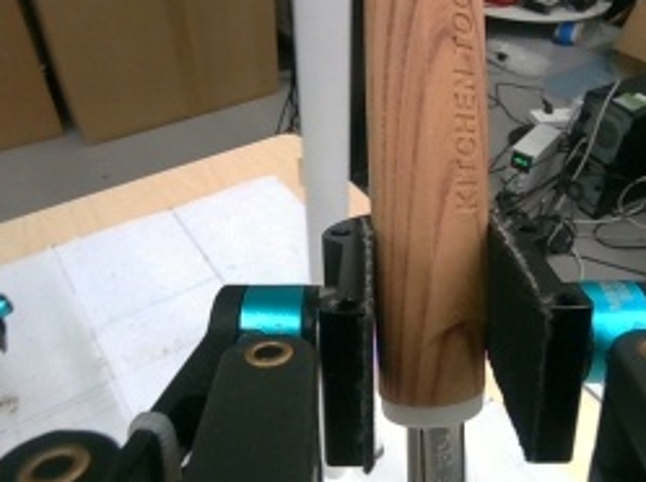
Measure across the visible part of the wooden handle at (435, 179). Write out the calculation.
Physical span ≈ 2.1 cm
Endpoints: (369, 182), (485, 178)
Span in the image = √((485 − 369)² + (182 − 178)²) = 116 px
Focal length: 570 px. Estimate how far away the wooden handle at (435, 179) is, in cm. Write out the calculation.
Distance from the camera = focal length × physical span / span in the image = 570 × 2.1 / 116 = 10.3 cm
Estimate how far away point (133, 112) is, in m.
1.831
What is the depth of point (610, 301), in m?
0.084
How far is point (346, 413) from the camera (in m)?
0.081
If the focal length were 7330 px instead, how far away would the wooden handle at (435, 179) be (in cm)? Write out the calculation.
Distance from the camera = focal length × physical span / span in the image = 7330 × 2.1 / 116 = 132.7 cm
